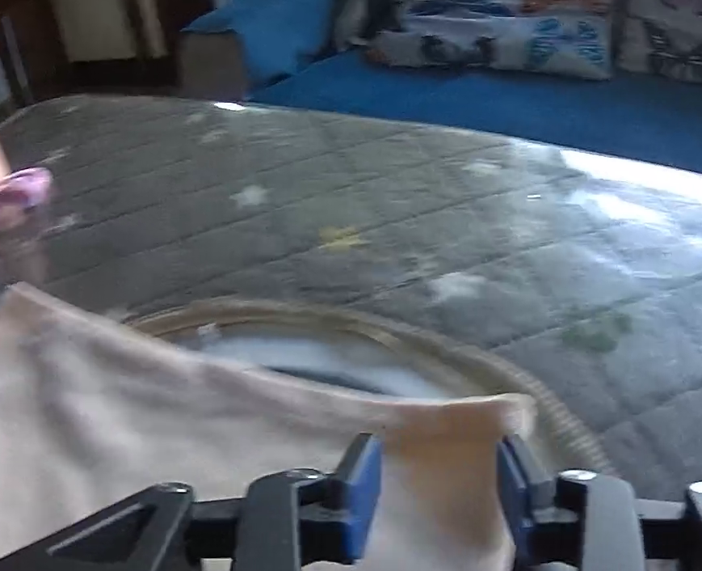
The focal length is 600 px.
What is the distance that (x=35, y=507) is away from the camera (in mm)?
217

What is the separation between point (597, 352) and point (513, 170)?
0.16 m

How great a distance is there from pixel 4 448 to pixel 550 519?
0.826ft

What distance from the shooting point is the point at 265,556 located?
0.232ft

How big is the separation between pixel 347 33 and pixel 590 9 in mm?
649

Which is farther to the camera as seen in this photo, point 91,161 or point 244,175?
point 91,161

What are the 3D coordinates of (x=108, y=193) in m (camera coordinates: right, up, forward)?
(-0.181, 0.068, 0.418)

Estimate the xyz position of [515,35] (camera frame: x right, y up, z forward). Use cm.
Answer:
(38.3, 61.0, 133.3)

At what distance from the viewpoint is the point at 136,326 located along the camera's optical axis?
297 mm

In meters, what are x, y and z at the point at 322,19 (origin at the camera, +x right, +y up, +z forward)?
(-0.092, 0.707, 1.496)

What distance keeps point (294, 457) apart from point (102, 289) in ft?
0.56

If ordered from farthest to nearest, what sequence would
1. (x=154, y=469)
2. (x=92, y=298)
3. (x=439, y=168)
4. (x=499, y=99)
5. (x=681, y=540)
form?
(x=499, y=99)
(x=439, y=168)
(x=92, y=298)
(x=154, y=469)
(x=681, y=540)

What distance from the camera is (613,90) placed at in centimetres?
122.2

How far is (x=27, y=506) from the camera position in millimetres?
217

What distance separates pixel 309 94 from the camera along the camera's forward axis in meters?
1.34

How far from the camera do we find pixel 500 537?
0.587 feet

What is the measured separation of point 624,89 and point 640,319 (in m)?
1.19

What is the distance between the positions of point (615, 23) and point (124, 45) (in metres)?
2.31

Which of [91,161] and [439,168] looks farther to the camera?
[91,161]

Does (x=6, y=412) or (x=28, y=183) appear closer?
(x=6, y=412)

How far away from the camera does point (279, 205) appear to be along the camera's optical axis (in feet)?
1.20

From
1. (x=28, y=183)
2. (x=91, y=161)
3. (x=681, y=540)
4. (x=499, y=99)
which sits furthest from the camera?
(x=499, y=99)

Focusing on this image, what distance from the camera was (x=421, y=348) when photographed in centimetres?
25.9
